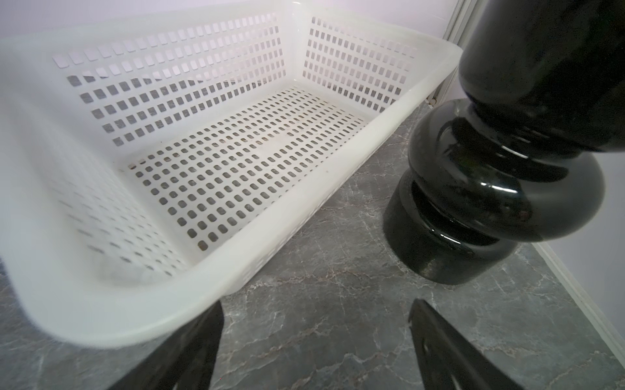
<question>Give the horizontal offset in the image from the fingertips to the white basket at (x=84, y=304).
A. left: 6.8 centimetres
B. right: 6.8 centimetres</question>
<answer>A. left: 6.8 centimetres</answer>
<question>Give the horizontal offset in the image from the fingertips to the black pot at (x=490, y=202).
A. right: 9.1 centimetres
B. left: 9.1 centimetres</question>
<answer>A. right: 9.1 centimetres</answer>
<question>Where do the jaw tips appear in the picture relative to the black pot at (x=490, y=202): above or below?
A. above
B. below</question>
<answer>B. below</answer>
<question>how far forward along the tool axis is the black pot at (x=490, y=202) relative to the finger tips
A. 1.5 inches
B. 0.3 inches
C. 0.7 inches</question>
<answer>A. 1.5 inches</answer>
